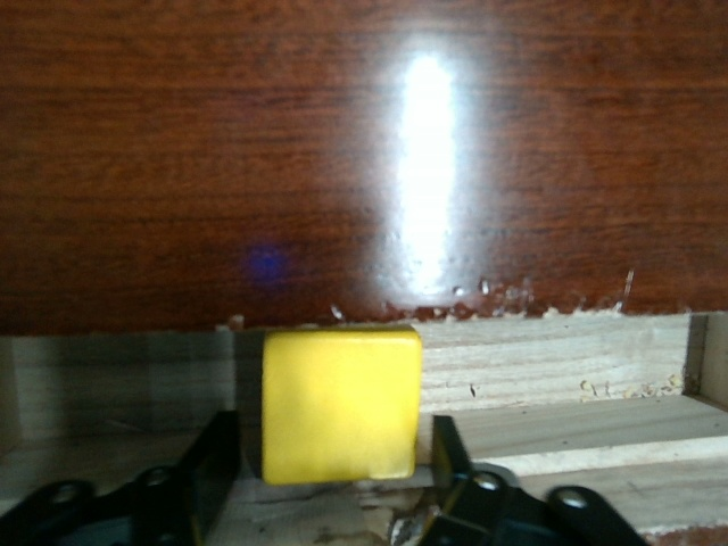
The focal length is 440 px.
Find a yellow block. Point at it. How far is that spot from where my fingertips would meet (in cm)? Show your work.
Where the fingertips would meet: pixel (337, 435), depth ≈ 16.4 cm
Yellow block: pixel (339, 387), depth ≈ 13.6 cm
Ahead = object depth − fingertip depth = 13.6 − 16.4 = -2.8 cm
Right of the fingertips ≈ 0.2 cm
Down from the fingertips ≈ -2.5 cm
Distance = √(ahead² + right² + down²) = √((-2.8)² + 0.2² + (-2.5)²) = 3.8 cm
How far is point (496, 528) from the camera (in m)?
0.094
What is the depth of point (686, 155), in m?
0.104
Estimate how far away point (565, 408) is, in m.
0.198
